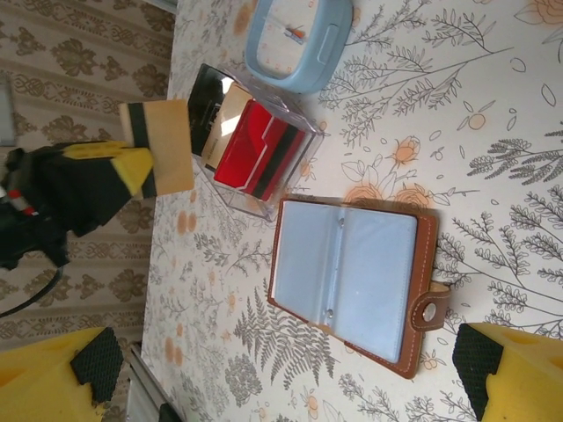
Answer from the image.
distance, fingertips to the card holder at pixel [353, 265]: 16 centimeters
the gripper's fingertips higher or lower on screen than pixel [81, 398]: higher
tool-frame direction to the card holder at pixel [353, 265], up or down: down
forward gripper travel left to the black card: 28 centimeters
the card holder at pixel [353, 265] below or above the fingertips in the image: above
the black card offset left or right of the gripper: 7 centimeters left
